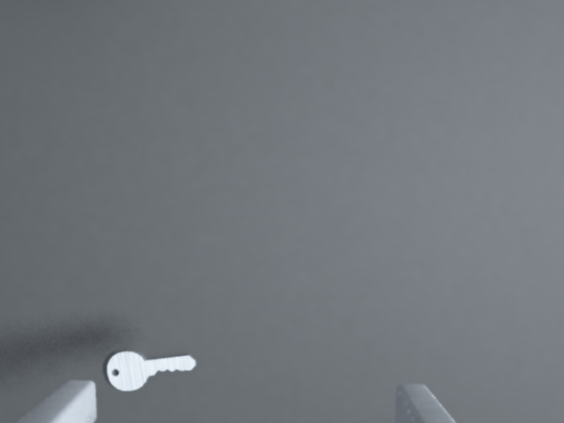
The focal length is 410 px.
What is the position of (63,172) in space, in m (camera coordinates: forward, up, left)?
(0.206, 0.020, 0.111)

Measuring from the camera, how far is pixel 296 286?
20.8 cm

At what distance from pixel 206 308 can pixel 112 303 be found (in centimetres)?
4.9

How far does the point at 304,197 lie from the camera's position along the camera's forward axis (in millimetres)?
206

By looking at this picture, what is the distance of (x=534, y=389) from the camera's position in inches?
8.25

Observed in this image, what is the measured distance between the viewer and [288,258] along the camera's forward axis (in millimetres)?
207

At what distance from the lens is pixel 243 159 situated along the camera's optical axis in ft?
0.673

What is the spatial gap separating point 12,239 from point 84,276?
41 millimetres

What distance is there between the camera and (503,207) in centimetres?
20.5

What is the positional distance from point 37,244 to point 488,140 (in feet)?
0.772

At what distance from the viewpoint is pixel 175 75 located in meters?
0.203

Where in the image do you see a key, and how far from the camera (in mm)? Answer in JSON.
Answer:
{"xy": [142, 368], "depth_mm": 208}

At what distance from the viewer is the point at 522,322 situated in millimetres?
208

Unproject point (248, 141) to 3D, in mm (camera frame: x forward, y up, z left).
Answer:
(205, 35, 17)

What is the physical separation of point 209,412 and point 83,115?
0.167 meters
